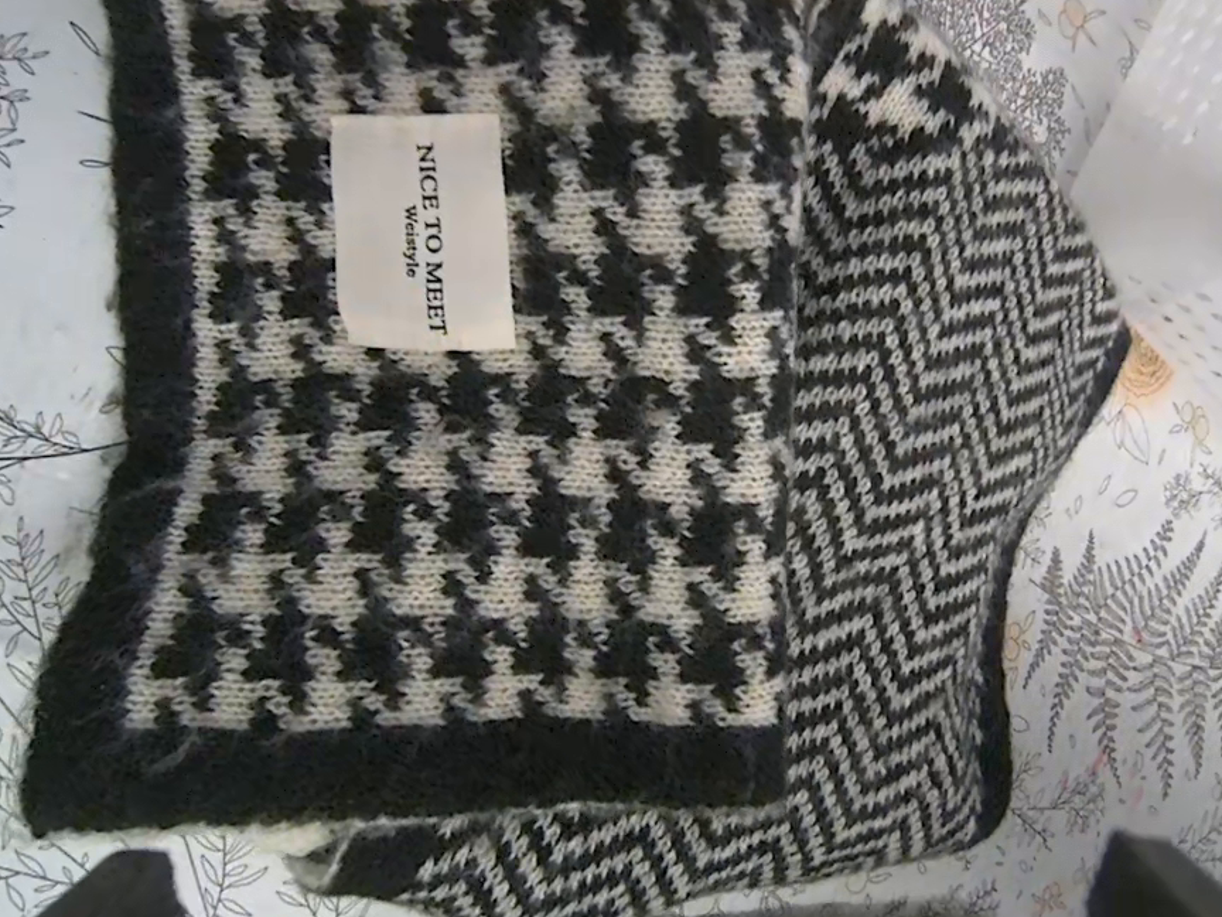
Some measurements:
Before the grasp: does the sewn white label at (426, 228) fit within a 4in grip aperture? yes
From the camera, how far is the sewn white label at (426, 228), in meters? 0.21m
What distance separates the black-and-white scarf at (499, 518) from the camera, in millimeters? 214mm
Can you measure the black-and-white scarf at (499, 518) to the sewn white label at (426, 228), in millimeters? 63mm
